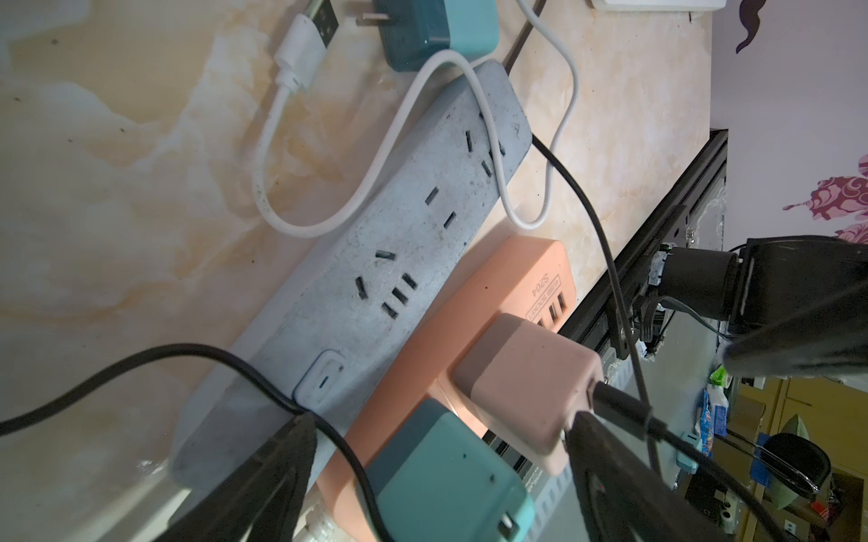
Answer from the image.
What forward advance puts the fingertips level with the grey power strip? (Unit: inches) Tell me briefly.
About 0.6 inches along the axis.
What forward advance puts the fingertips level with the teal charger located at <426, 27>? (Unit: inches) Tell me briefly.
About 2.7 inches along the axis.
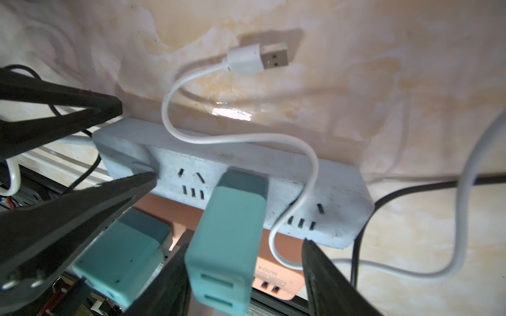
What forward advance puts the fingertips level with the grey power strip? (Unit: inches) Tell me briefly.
About 1.6 inches along the axis.
